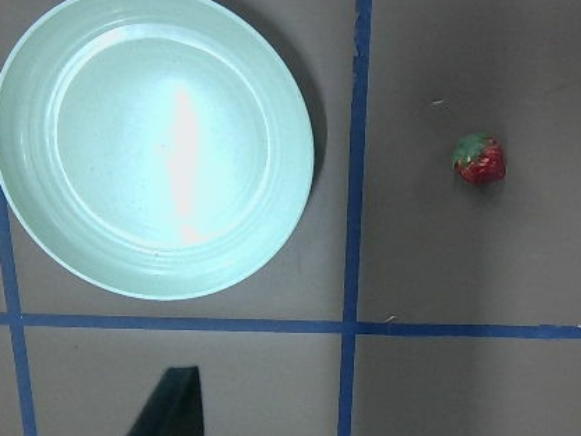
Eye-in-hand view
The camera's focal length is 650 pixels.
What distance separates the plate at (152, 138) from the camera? 43.1cm
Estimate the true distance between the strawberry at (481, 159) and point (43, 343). 33.7cm
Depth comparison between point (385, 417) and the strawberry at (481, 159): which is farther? point (385, 417)
